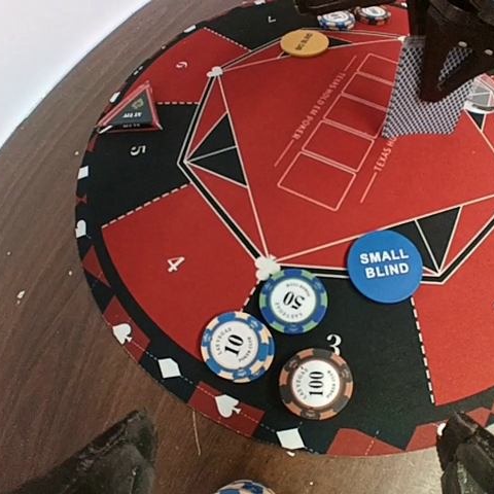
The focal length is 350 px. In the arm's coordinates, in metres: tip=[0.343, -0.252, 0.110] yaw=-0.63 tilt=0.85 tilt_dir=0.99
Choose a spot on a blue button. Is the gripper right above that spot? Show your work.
Blue button: at (385, 265)
Where the gripper would land: (306, 421)
Gap right in the image ≈ 0.049 m
Gap up in the image ≈ 0.092 m
Image right, in the arm's axes = (cos(yaw), sin(yaw)) = (cos(-0.63), sin(-0.63)) = (0.808, -0.589)
Image up, in the arm's axes = (-sin(yaw), cos(yaw)) = (0.589, 0.808)
Move = gap right × image right + gap up × image up = 0.049 × (0.808, -0.589) + 0.092 × (0.589, 0.808) = (0.094, 0.045) m
Target = tip + move = (0.343, -0.252) + (0.094, 0.045) = (0.437, -0.207) m
Distance to move = √(0.094² + 0.045²) = 0.104 m
Lined up (within 0.02 m)? 0.104 ≥ 0.02, so no
